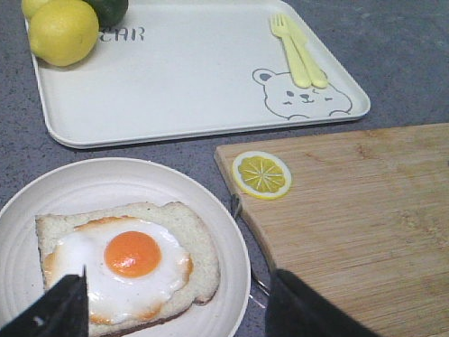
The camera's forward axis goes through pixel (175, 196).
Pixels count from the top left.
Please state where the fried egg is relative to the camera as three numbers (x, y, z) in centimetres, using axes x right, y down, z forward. [-3.0, 4.9, 32.8]
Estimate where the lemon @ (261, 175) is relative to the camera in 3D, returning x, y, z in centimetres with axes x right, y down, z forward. [8.2, -2.0, 41.9]
